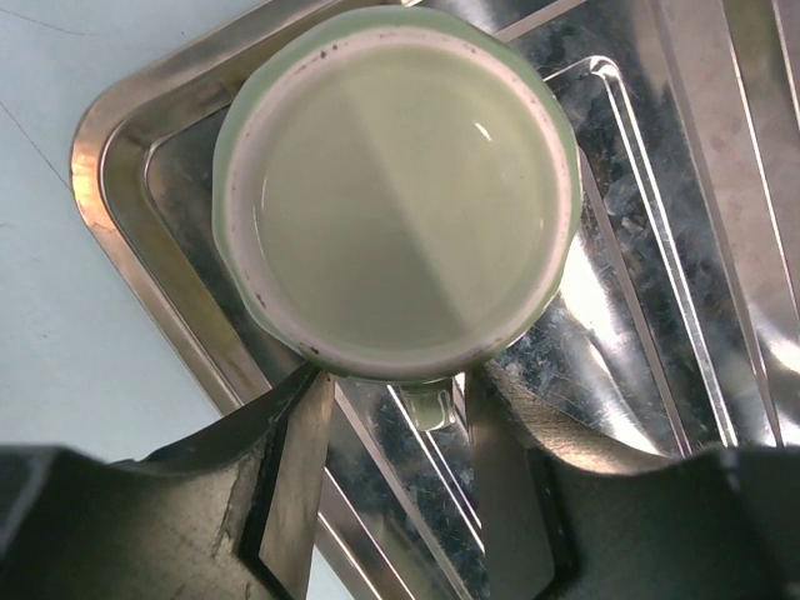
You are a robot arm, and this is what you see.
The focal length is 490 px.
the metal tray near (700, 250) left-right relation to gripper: right
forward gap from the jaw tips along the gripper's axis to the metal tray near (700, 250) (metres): 0.066
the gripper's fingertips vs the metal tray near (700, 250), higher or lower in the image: lower
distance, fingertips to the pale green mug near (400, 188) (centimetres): 6.1
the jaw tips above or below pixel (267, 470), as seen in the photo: above
